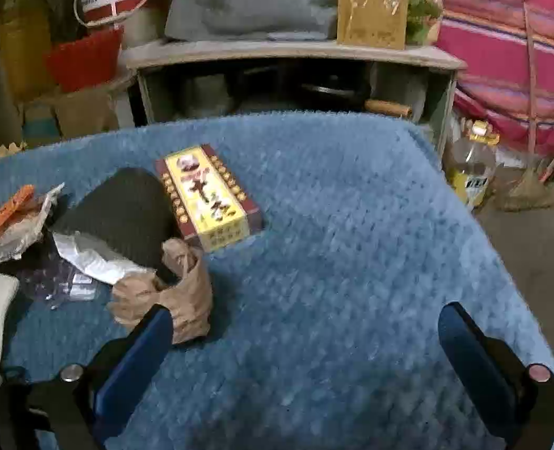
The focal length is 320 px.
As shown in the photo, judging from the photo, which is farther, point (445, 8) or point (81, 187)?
point (445, 8)

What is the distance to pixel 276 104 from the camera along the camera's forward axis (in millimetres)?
835

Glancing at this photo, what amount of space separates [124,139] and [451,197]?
366 mm

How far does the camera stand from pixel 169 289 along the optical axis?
0.525ft

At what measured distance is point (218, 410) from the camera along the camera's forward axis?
143 mm

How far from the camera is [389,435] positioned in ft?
0.405

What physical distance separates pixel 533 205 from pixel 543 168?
237 millimetres

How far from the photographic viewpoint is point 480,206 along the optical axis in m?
1.003

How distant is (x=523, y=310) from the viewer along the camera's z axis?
16.2 cm

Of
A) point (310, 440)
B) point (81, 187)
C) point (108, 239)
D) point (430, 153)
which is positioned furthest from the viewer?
point (430, 153)

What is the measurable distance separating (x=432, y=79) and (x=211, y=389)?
2.437 ft

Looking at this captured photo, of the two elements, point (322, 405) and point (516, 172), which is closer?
point (322, 405)

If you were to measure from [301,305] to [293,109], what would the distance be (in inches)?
28.09

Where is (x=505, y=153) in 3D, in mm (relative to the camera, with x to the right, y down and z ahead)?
(926, -284, 1054)

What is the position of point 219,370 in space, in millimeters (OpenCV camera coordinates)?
(-32, 78, 160)

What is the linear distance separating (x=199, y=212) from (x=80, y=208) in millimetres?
89

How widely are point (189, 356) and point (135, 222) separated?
9.1 centimetres

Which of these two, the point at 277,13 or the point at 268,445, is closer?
the point at 268,445

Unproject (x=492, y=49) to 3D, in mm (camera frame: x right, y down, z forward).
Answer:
(762, -628, 840)

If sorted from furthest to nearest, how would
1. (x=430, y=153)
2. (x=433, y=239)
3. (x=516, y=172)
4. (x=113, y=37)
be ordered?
(x=516, y=172)
(x=113, y=37)
(x=430, y=153)
(x=433, y=239)

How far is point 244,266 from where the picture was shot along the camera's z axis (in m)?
0.216

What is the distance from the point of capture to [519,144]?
40.06 inches

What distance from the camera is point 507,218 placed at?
955 mm
